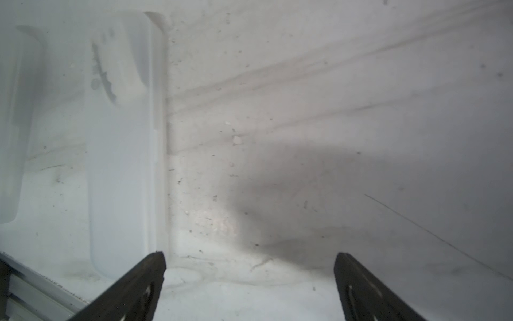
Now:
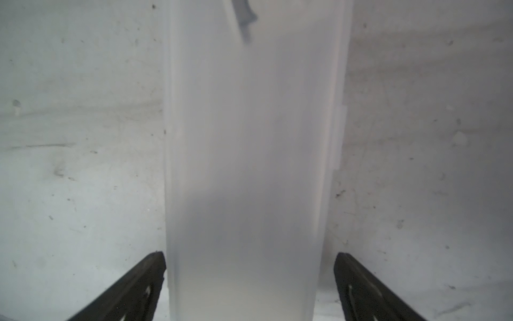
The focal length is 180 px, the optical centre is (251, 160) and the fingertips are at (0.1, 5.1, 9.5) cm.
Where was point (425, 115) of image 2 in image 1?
[215, 128]
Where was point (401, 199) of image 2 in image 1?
[212, 181]
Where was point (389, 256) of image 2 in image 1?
[213, 221]
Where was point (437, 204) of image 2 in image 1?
[233, 183]
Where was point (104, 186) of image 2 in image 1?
[75, 186]
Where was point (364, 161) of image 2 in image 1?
[189, 159]
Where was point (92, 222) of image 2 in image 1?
[69, 206]
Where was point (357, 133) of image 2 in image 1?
[183, 144]
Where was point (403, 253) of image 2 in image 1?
[221, 219]
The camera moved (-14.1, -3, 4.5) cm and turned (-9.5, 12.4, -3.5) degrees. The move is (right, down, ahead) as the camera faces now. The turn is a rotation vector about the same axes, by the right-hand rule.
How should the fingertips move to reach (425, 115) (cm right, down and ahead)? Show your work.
In image 1: (215, 128)
Lens distortion: small
Corrected for the turn = (215, 128) rotated by (9.5, -12.4, 3.5) degrees = (172, 89)
Parallax in x = 172 - 425 = -253 px
Pixels from centre = 172 - 251 = -79 px
Depth = (focal length × move right - pixels from centre × move ahead) / parallax = (180 × (-14.1) - (-79) × 4.5) / (-253) = (-2538 - (-355.5)) / (-253) = -2182.5 / (-253) = 8.6 cm
Right of the camera ≈ 8.4 cm
Down from the camera ≈ -2.0 cm
Offset = (right, down, depth) - fingertips = (8.4, -2.0, 8.6) - (0.1, 5.1, 9.5) = (8.3, -7.1, -0.9) cm
Would the fingertips close on that exact spot? no
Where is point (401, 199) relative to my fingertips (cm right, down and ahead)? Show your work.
In image 1: (212, 181)
Lens distortion: small
Corrected for the turn = (212, 181) rotated by (9.5, -12.4, 3.5) degrees = (168, 148)
Parallax in x = 168 - 401 = -233 px
Pixels from centre = 168 - 251 = -83 px
Depth = (focal length × move right - pixels from centre × move ahead) / parallax = (180 × (-14.1) - (-83) × 4.5) / (-233) = (-2538 - (-373.5)) / (-233) = -2164.5 / (-233) = 9.3 cm
Right of the camera = (x - centre x) × depth / focal length = (401 - 251) × 9.3 / 180 = 7.8 cm
Down from the camera = (y - centre y) × depth / focal length = (199 - 160) × 9.3 / 180 = 2.0 cm
Offset = (right, down, depth) - fingertips = (7.8, 2.0, 9.3) - (0.1, 5.1, 9.5) = (7.7, -3.1, -0.2) cm
Would the fingertips close on that exact spot? no
